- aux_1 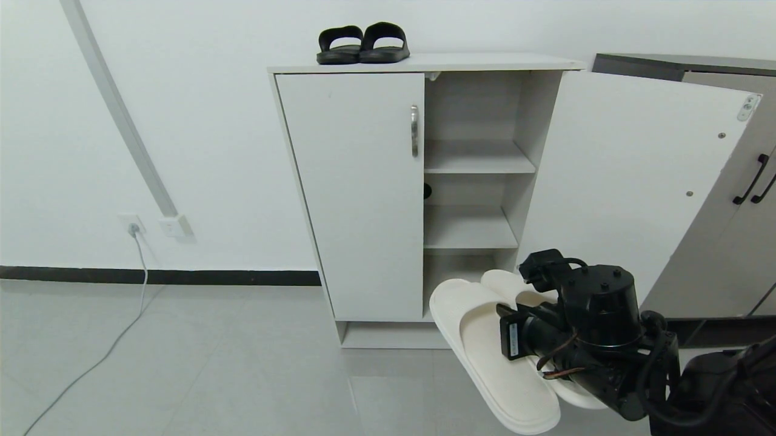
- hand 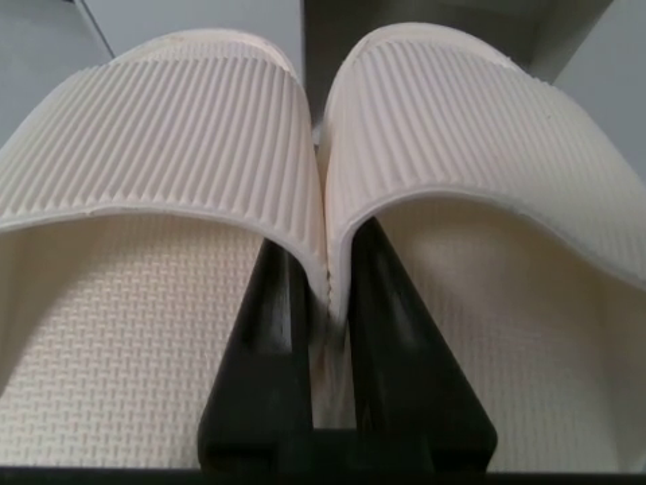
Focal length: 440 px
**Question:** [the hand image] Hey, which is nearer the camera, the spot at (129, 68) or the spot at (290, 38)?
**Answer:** spot at (129, 68)

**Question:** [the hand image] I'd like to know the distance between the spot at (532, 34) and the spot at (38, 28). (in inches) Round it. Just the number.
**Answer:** 36

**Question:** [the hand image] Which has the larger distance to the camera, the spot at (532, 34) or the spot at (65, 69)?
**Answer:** spot at (65, 69)

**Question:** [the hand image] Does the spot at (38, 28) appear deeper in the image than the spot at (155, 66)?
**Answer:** yes

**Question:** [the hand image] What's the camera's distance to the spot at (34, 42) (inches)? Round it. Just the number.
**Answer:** 33

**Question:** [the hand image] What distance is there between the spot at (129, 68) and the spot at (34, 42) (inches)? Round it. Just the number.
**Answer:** 37

